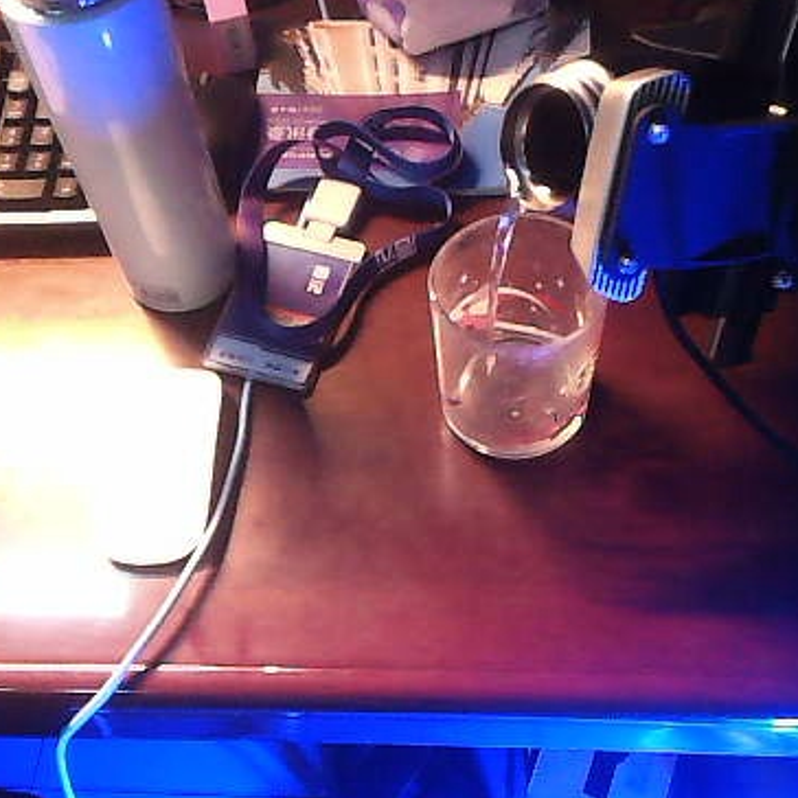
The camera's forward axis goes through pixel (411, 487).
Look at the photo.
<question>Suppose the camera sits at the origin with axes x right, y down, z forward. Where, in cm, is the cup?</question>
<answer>4.5, -5.3, 42.7</answer>
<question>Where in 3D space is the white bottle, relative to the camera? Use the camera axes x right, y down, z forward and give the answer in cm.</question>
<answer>-13.2, -19.1, 40.8</answer>
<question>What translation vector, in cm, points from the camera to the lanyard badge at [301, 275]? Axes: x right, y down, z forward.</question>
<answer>-6.1, -11.8, 55.3</answer>
